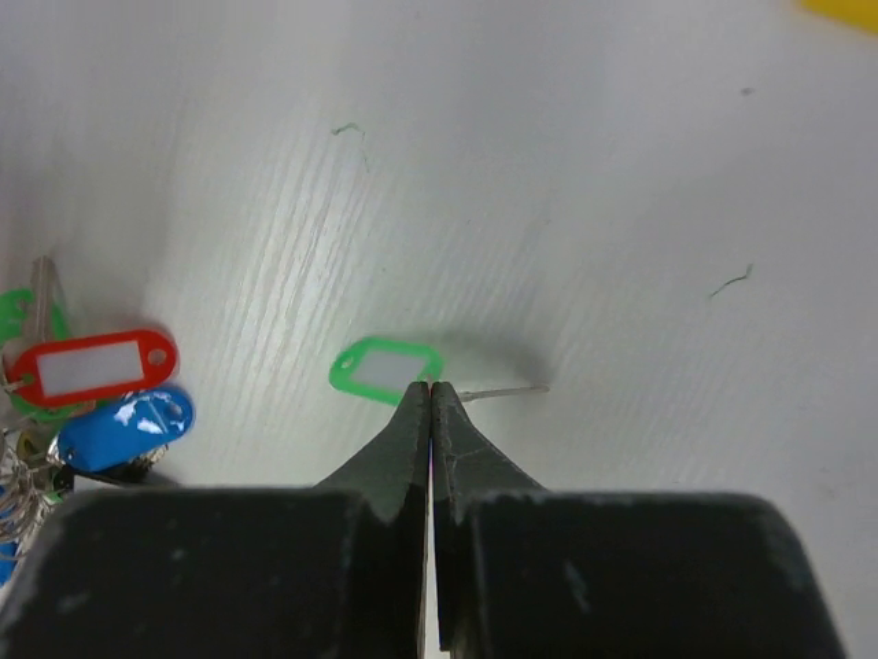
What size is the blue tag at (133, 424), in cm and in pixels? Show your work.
True size ≈ 5.1 cm
Endpoints: (61, 456), (191, 400)
Size in pixels = √((191 - 61)² + (456 - 400)²) = 142 px
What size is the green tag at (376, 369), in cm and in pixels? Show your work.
True size ≈ 3.7 cm
Endpoints: (335, 362), (437, 380)
Size in pixels = √((437 - 335)² + (380 - 362)²) = 104 px
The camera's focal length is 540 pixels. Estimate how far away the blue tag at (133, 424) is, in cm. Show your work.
Depth = focal length · true size / size in pixels = 540 · 5.1 / 142 = 19.4 cm
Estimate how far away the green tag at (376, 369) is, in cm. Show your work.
Depth = focal length · true size / size in pixels = 540 · 3.7 / 104 = 19.2 cm
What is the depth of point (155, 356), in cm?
19.7
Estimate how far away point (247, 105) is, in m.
0.178
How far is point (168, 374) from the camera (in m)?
0.198
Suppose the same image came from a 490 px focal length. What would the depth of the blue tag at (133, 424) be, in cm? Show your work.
Depth = focal length · true size / size in pixels = 490 · 5.1 / 142 = 17.6 cm
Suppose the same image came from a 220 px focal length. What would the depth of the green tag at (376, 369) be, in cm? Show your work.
Depth = focal length · true size / size in pixels = 220 · 3.7 / 104 = 7.8 cm
